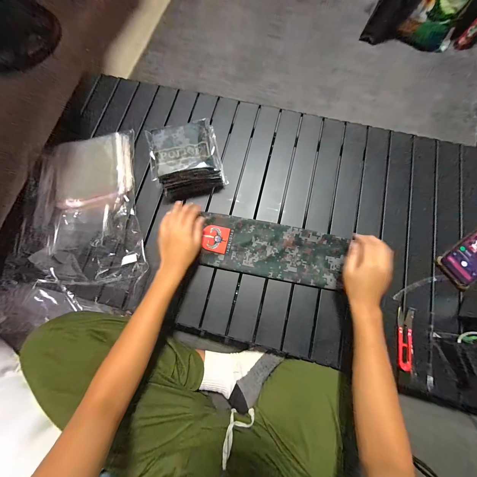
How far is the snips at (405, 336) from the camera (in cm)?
43.8
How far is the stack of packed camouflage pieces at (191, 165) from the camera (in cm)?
49.7
